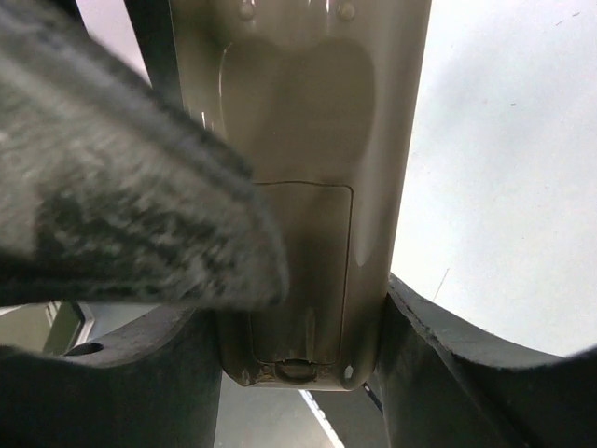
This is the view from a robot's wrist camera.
Weighing the remote control at pixel [302, 103] against the spot at pixel [465, 291] for camera distance, the nearer is the remote control at pixel [302, 103].
Weighing the spot at pixel [558, 309] against the back cover at pixel [312, 261] for camera distance, the nearer is the back cover at pixel [312, 261].
Weighing the spot at pixel [212, 319] against the spot at pixel [278, 49] for camera distance, the nearer is the spot at pixel [278, 49].
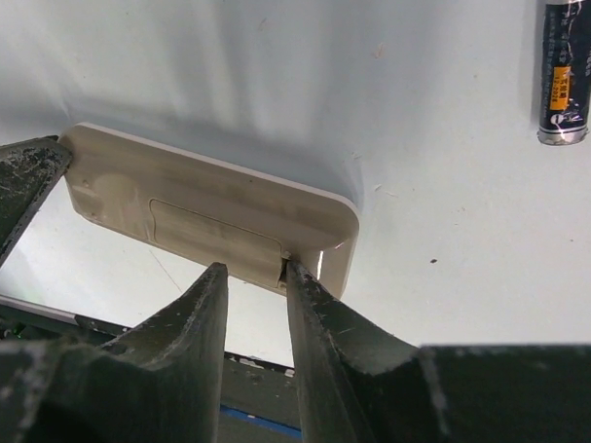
Weighing the spot at pixel [525, 274] against the spot at pixel [416, 355] for camera distance, the nearer is the spot at pixel [416, 355].
Weighing the remote at pixel [213, 207] against the spot at pixel [61, 428] for camera distance, the nearer is the spot at pixel [61, 428].
Weighing the spot at pixel [138, 286] against the spot at pixel [135, 333] for camera distance, the nearer is the spot at pixel [135, 333].
